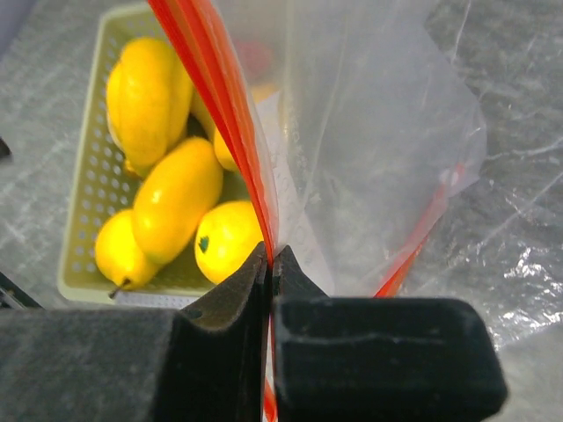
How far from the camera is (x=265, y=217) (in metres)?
0.116

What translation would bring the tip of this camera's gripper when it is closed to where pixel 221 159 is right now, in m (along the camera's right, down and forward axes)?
(-0.058, -0.062, 0.167)

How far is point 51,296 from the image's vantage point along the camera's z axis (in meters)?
0.408

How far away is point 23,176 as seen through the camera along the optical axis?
17.91 inches

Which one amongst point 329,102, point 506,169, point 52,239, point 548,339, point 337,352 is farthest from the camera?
point 52,239

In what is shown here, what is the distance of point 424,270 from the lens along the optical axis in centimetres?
31.0

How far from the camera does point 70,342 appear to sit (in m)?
0.032

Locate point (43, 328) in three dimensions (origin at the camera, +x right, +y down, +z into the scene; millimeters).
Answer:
(-23, 12, 33)

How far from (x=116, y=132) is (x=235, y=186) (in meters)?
0.123

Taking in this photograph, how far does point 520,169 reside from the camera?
306mm

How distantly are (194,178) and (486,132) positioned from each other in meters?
0.271

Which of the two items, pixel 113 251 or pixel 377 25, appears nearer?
pixel 113 251

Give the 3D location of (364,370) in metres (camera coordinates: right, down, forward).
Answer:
(0.007, 0.014, 0.030)

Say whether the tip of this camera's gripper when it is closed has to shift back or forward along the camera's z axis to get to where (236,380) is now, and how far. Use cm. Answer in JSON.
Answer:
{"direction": "back", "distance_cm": 9.3}

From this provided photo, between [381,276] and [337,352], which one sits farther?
[381,276]

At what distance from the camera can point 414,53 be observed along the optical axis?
351 millimetres

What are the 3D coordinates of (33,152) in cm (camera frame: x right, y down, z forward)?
(-34.1, -7.5, 45.8)

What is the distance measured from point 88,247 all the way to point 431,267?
1.060 feet

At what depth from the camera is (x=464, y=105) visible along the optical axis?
0.329 meters

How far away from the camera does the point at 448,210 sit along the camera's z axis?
31.5 cm

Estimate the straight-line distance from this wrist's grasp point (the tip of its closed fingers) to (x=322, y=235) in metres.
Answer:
0.194

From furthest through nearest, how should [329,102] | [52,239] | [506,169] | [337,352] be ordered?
1. [52,239]
2. [329,102]
3. [506,169]
4. [337,352]

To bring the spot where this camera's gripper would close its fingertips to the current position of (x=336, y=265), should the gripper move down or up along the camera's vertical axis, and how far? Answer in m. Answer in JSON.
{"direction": "down", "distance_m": 0.038}

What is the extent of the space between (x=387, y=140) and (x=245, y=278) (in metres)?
0.275

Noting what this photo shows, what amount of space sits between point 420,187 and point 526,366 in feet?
0.557

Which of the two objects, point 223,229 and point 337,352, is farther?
point 223,229

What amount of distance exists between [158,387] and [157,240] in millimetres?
273
